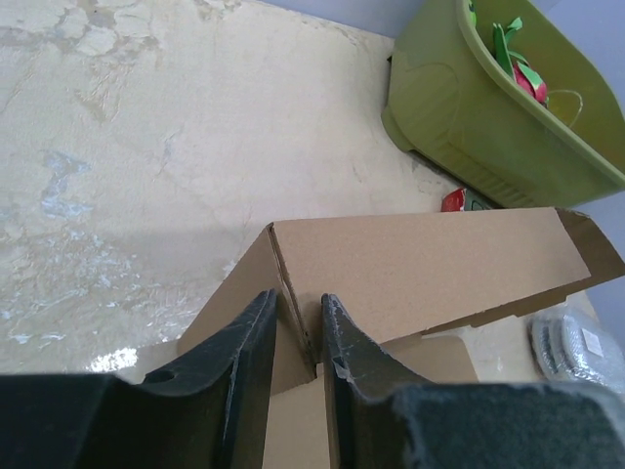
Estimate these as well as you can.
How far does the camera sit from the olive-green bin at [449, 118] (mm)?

That's 463 millimetres.

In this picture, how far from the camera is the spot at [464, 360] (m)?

The depth is 0.437 metres.

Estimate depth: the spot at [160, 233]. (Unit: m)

About 0.313 metres.

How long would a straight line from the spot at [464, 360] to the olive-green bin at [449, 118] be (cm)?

Just about 28.8 centimetres.

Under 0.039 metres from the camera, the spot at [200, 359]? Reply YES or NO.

NO.

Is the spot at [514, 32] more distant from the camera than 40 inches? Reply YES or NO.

NO.

